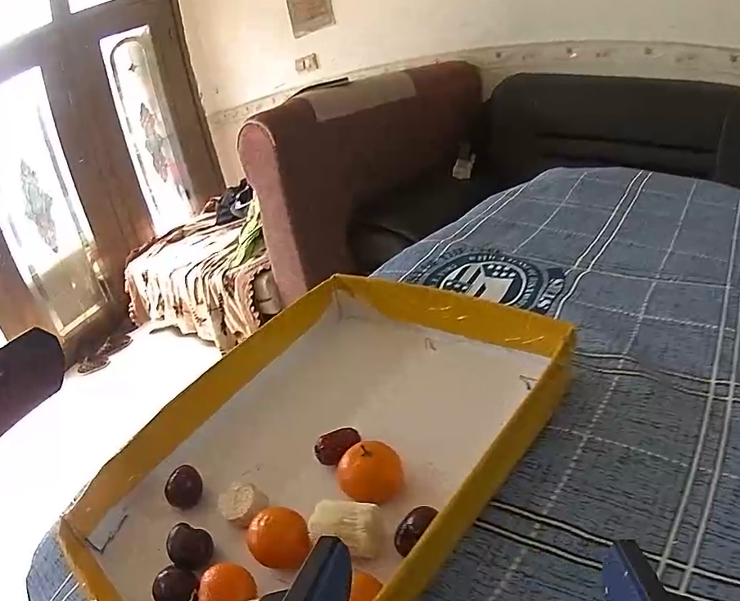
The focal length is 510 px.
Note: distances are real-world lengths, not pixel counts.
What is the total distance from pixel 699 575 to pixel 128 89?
11.349 ft

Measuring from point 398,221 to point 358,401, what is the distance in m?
1.154

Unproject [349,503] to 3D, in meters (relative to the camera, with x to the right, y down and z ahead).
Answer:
(-0.013, 0.106, 0.251)

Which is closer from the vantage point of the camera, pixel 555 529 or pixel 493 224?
pixel 555 529

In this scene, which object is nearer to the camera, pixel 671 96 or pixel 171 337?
pixel 671 96

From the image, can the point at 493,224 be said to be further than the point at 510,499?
Yes

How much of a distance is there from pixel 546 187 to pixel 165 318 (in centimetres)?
217.6

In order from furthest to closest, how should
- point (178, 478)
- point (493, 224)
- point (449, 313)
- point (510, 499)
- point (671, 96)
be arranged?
point (671, 96), point (493, 224), point (449, 313), point (178, 478), point (510, 499)

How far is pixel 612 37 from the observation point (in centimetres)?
146.2

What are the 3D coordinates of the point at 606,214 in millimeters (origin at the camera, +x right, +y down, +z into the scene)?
(287, -120, 578)

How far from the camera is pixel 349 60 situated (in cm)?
230.8

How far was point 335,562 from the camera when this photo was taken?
94mm

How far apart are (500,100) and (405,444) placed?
1638 millimetres

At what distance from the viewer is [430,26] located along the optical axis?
193.7 centimetres

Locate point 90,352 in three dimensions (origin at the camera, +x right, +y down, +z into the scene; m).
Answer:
(-1.702, 0.208, 2.700)

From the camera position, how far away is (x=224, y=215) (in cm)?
255.5

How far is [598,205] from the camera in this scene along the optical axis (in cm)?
60.2

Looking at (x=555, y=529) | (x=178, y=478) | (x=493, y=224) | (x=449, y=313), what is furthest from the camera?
(x=493, y=224)

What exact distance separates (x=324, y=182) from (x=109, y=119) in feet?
6.841

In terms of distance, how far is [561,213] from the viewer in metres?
0.600

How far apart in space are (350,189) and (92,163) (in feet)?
6.759

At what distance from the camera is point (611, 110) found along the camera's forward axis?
140.7cm

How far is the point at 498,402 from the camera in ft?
1.080
